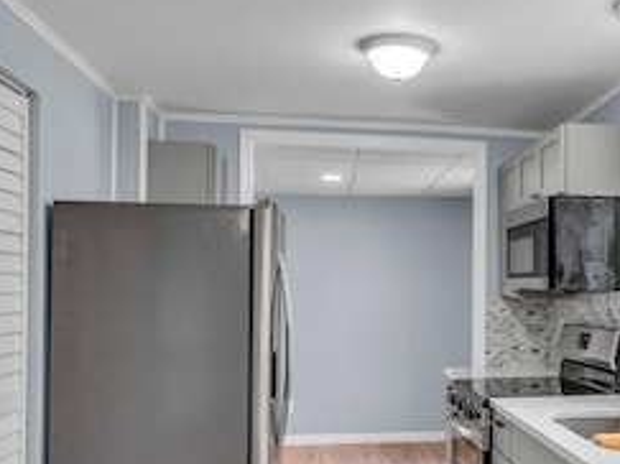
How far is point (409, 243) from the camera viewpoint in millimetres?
7094

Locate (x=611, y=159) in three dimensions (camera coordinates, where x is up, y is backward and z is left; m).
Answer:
(0.32, -3.19, -1.26)

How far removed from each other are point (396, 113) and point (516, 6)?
165 cm

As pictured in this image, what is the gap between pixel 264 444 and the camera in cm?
310

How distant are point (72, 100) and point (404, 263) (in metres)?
4.01

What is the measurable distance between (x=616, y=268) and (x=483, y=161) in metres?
1.47

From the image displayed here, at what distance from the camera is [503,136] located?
4505 millimetres

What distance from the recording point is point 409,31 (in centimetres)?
299

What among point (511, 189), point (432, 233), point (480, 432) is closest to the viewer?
point (480, 432)

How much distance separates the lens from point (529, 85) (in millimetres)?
3590

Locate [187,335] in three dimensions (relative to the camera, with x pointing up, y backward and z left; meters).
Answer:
(-0.40, -3.15, 0.43)

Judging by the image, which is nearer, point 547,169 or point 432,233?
point 547,169

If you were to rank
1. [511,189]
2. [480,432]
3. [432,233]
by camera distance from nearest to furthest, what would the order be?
[480,432] < [511,189] < [432,233]

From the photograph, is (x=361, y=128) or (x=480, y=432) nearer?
(x=480, y=432)

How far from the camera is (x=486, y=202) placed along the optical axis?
4.47 meters

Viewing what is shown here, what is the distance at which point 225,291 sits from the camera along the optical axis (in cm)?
315

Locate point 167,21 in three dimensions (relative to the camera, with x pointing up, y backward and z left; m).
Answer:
(0.72, -3.08, 0.46)

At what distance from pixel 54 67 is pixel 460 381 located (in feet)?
7.20

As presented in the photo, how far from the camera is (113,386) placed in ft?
10.4

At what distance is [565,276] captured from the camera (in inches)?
127

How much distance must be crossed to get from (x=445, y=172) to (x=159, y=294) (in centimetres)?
292

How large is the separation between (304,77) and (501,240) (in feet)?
4.58
